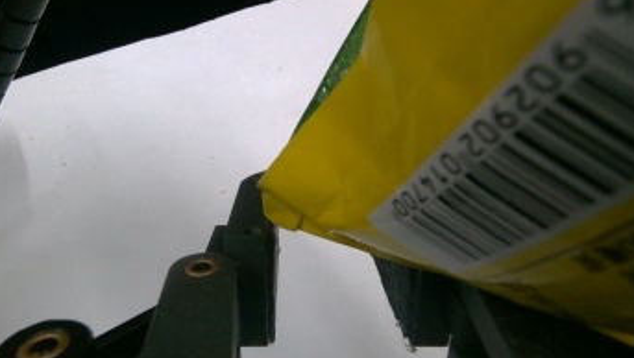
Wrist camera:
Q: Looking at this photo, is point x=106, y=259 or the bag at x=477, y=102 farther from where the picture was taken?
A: point x=106, y=259
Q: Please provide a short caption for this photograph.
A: Yellow package near black gripper fingers
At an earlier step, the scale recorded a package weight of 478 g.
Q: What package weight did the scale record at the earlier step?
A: The scale recorded a package weight of 478 g.
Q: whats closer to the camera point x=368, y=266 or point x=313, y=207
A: point x=313, y=207
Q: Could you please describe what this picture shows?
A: The picture shows a yellow package with a printed barcode near the dark fingers of a gripper, against a pale, whitish background.
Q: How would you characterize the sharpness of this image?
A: Somewhat soft and slightly blurred
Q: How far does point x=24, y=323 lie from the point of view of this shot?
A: 19.3 centimeters
